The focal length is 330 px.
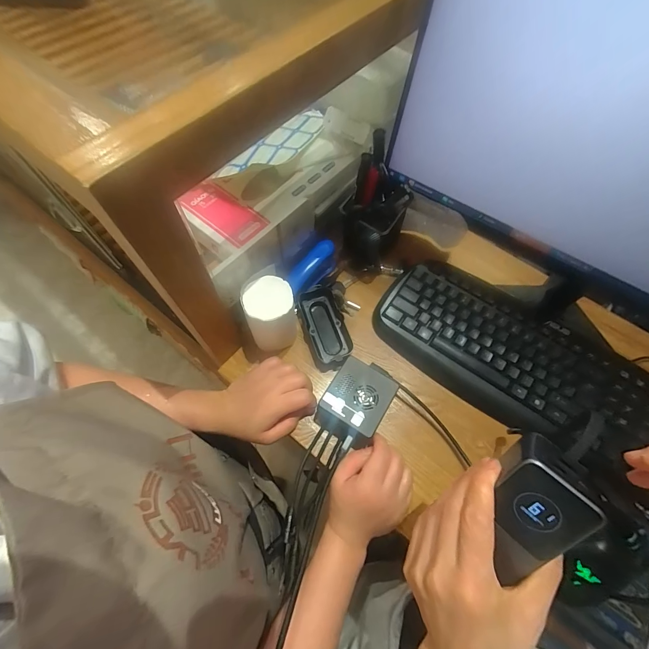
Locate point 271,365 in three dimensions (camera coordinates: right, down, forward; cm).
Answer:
(-6.9, 5.3, 42.1)

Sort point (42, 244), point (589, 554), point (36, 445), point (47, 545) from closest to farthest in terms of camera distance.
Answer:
point (47, 545)
point (36, 445)
point (589, 554)
point (42, 244)

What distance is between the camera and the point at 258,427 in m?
0.39

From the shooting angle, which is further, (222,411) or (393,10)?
(222,411)

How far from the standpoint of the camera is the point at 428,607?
235 millimetres

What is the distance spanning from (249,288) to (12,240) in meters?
1.77

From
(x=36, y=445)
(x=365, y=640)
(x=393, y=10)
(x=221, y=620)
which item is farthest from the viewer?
(x=365, y=640)

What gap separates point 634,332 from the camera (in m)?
0.48

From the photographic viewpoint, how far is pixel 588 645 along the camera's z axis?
1.072ft

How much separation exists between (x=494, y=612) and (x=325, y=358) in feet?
0.98

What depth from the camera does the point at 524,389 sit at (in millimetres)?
419

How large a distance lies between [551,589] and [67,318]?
1.66 metres

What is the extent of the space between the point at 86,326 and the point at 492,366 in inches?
58.93

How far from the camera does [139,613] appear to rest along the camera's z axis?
0.18m

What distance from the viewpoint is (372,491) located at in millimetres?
345

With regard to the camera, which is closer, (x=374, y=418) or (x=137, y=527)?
(x=137, y=527)

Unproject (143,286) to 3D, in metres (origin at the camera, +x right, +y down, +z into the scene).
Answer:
(-0.393, -0.082, 0.708)

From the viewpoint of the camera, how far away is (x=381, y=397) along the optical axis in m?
0.39

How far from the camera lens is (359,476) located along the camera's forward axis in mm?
353

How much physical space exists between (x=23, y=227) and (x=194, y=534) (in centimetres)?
186.6

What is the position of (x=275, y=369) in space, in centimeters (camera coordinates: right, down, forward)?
(-6.1, 5.7, 41.3)

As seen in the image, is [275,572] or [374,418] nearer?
[374,418]

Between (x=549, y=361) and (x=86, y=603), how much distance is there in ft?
1.63
